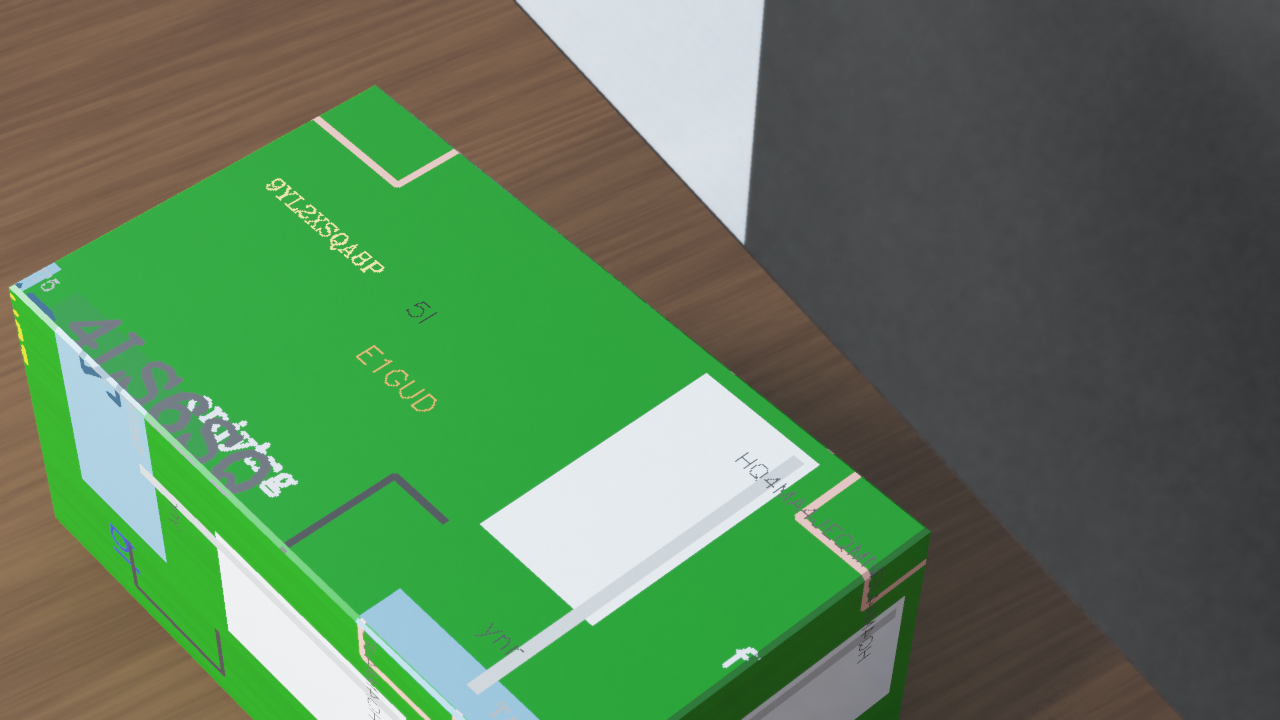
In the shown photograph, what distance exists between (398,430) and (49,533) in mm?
97

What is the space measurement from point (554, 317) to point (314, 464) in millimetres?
50

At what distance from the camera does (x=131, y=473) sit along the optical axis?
45.4 centimetres

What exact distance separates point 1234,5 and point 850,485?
0.550m

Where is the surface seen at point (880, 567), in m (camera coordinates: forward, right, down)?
(0.419, 0.037, 0.032)

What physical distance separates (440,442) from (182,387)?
44 mm

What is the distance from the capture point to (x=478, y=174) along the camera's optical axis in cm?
47.6

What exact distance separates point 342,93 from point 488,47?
3.5 cm

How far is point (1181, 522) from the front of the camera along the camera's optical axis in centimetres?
108.9

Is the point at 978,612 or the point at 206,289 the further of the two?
the point at 978,612

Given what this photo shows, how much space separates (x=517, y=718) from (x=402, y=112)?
13.4 centimetres

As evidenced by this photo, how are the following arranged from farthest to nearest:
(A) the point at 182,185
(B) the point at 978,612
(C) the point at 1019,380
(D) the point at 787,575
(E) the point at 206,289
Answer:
(C) the point at 1019,380 > (A) the point at 182,185 > (B) the point at 978,612 > (E) the point at 206,289 > (D) the point at 787,575

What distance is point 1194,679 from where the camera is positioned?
1.127 m

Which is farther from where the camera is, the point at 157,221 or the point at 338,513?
the point at 157,221

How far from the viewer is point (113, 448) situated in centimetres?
45.5

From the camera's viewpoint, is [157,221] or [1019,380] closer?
[157,221]

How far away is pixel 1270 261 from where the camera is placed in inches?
38.23

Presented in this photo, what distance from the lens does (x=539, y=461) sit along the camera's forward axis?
0.431 m

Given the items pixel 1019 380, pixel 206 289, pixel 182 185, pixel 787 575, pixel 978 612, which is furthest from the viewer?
pixel 1019 380

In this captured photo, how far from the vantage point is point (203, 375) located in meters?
0.441

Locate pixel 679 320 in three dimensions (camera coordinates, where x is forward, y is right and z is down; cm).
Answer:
(53.9, 0.8, -0.8)

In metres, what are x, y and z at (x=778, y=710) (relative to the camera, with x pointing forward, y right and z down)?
(0.423, 0.022, 0.055)

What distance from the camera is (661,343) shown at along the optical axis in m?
0.449
